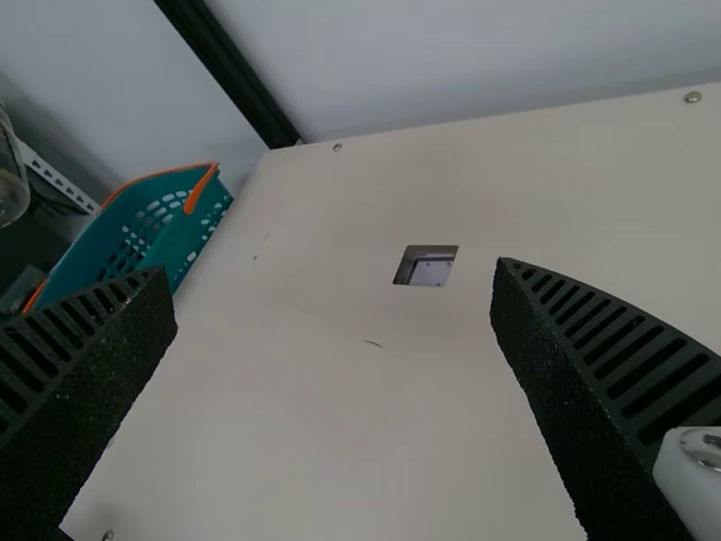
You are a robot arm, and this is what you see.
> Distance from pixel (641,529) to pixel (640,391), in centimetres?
The distance is about 1.9 centimetres.
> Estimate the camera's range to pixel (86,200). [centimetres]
The depth is 120.5 centimetres.
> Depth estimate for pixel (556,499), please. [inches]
12.7 inches, roughly.
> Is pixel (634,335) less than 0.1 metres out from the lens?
Yes
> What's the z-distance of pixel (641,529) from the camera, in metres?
Roughly 0.063 metres.
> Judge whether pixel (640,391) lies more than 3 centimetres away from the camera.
Yes
